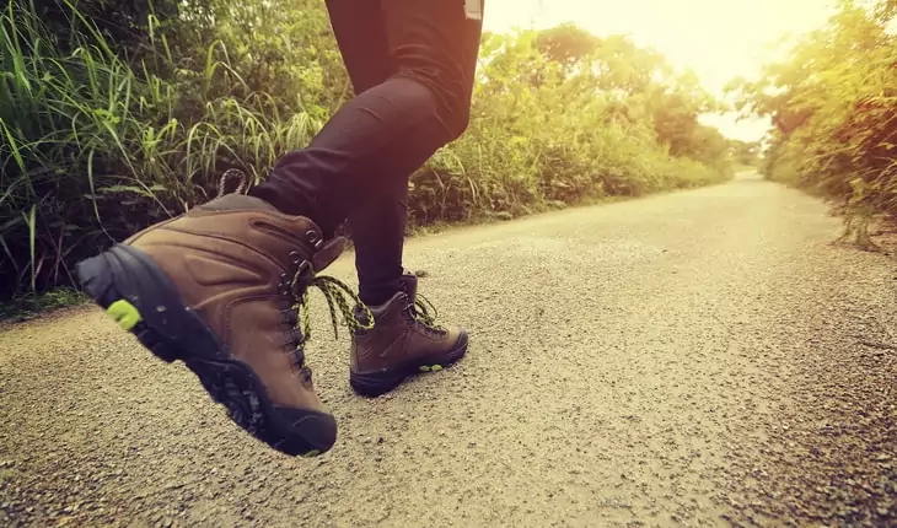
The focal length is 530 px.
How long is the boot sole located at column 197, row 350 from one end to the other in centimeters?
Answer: 26.6 centimetres.
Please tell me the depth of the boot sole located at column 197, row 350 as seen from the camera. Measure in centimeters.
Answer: 47.1 centimetres.
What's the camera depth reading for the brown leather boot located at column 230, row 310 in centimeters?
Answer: 49.7 centimetres.
